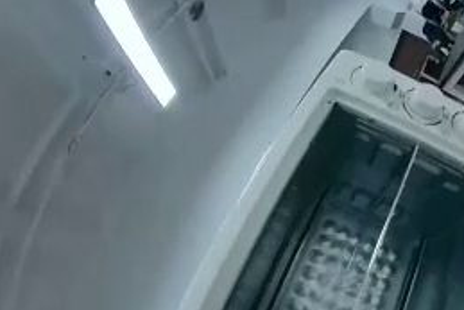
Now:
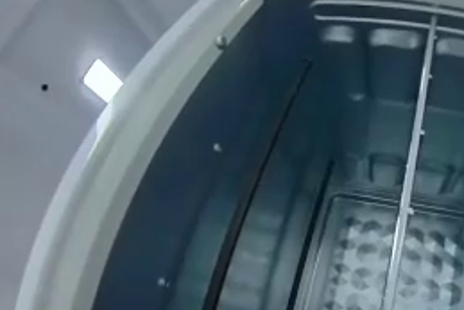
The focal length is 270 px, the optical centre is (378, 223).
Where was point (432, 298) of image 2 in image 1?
[372, 285]
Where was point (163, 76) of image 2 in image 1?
[287, 158]
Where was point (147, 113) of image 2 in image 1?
[280, 177]
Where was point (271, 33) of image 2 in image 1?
[330, 127]
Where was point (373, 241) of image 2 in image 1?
[342, 239]
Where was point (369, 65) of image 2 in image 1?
[374, 154]
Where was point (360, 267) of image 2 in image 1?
[331, 255]
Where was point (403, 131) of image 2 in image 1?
[381, 183]
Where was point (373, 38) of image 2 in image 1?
[381, 145]
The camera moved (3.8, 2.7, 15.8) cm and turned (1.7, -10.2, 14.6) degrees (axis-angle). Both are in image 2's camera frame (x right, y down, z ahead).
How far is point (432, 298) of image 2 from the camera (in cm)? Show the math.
Same point in image 1: (372, 285)
Lens distortion: small
With the camera's turn undone = (372, 285) rotated by (-1.7, 10.2, -14.6) degrees = (437, 288)
Shift in y = 288 − 298 = -10 px
Pixels from centre = 288 − 223 = 65 px
Depth = (focal length × move down − pixels from centre × move ahead) / shift = (270 × 2.7 − 65 × 15.8) / (-10) = (729 − 1027) / (-10) = -298 / (-10) = 29.8 cm
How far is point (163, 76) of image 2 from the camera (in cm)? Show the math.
Same point in image 1: (287, 158)
Lens distortion: too large to triangulate
Estimated depth ≈ 8.6 cm
